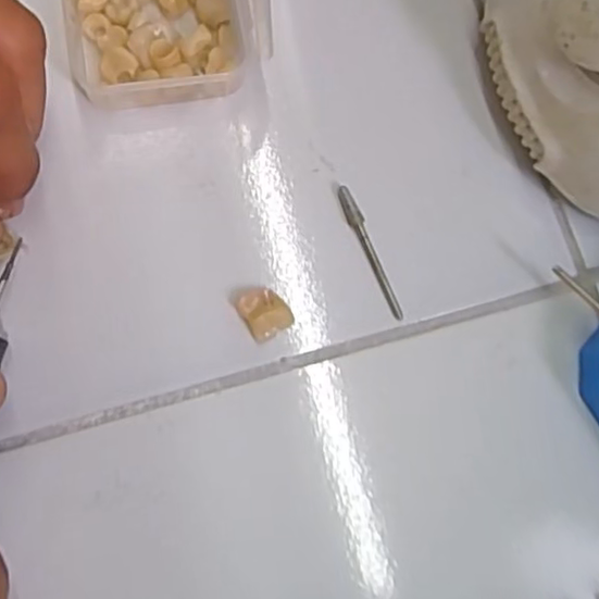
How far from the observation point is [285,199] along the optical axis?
214 mm

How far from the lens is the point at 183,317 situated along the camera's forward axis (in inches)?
8.21

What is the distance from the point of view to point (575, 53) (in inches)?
6.71

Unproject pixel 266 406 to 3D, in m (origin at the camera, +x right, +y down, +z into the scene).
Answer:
(-0.010, 0.031, 0.207)

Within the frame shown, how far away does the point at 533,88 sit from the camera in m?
0.195

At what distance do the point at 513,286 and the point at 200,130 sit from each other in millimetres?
110

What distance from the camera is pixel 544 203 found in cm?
22.1

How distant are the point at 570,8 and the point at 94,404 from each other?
6.65 inches

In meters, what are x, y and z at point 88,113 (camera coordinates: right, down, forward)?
(-0.069, -0.061, 0.211)

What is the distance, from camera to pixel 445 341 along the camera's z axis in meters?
0.214

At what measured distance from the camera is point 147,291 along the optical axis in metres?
0.208

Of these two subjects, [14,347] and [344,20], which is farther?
[344,20]

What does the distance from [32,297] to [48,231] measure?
0.021 meters

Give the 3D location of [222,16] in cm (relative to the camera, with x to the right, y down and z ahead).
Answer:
(-2.5, -9.2, 21.1)

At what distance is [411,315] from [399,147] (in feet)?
0.178

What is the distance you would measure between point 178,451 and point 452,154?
0.126 meters

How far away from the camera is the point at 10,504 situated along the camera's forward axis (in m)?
0.195

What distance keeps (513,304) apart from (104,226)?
0.422 ft

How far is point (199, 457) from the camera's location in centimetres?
20.4
